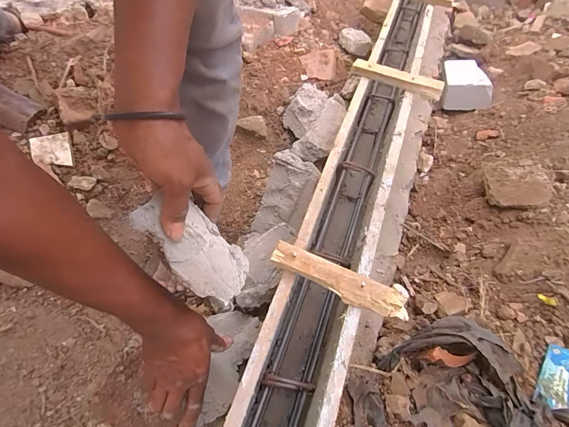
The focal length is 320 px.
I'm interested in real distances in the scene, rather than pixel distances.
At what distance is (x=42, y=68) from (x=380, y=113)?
2.546 ft

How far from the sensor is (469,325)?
1.553 feet

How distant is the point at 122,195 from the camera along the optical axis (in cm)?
64.1

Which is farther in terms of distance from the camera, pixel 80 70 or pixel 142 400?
pixel 80 70

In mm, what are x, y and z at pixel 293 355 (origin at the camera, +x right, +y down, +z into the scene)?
(14, 227, 509)

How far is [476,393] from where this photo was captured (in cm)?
44.4

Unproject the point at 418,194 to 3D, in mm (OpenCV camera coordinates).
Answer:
(326, -47, 795)

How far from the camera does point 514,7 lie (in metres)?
1.268

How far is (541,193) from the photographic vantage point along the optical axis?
61.2cm

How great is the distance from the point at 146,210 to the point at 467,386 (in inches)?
18.96

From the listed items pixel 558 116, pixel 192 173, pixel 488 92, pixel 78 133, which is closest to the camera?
pixel 192 173

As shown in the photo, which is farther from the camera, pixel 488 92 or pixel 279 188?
pixel 488 92

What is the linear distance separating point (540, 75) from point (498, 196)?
1.553 feet

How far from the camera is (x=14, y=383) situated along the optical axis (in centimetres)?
48.0

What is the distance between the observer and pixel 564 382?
1.406 feet

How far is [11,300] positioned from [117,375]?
8.39 inches

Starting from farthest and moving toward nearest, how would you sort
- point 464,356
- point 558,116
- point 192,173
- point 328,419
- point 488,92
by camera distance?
point 488,92, point 558,116, point 464,356, point 328,419, point 192,173

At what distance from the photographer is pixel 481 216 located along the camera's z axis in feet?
2.186

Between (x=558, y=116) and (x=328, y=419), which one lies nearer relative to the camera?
(x=328, y=419)

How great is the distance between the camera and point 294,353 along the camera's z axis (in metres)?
0.512

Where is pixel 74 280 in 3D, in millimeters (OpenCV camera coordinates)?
(-184, 59, 281)

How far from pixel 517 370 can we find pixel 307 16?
3.578 feet

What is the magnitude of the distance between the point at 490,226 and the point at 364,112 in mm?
346
